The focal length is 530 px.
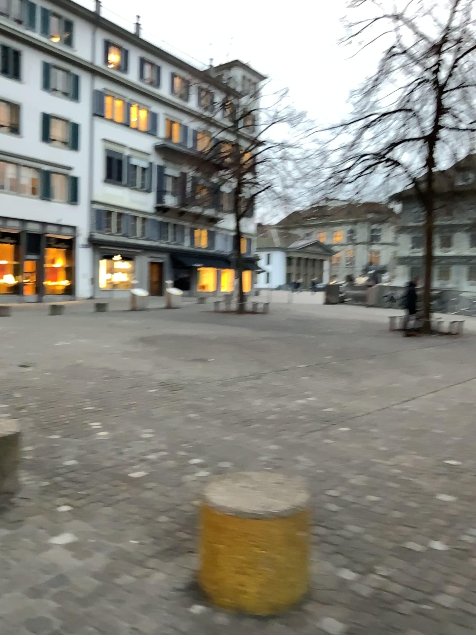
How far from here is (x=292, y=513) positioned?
212 centimetres

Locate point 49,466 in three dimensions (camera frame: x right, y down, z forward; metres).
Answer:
(-1.31, 1.09, 3.69)

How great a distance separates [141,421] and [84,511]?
1837mm

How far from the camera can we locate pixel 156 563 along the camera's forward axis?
252 centimetres

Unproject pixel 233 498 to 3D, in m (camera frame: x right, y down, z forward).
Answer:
(-0.02, 0.82, 2.30)

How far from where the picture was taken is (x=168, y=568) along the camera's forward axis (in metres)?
2.48

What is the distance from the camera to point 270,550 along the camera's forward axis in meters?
2.05

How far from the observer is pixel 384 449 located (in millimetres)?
4348

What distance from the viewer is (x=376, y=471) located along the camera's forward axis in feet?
12.6

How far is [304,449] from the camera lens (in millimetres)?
4289

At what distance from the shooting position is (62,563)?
8.22ft

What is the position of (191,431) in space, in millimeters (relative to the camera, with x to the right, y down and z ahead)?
(-402, 1056, 4621)

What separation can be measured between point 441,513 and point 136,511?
1.80m

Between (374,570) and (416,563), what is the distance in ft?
0.79

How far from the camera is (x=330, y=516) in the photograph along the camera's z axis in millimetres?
3096
